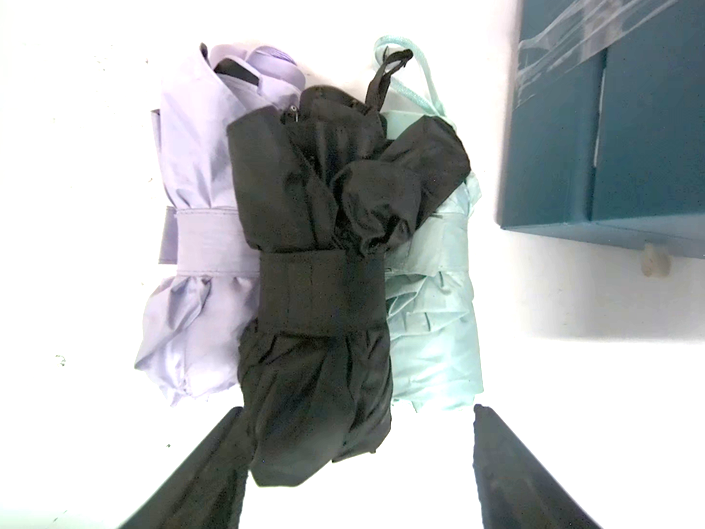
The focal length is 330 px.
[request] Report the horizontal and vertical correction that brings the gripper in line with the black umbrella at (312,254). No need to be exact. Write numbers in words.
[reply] left one inch, up one inch
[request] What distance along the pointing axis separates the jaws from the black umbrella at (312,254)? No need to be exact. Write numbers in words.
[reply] two inches
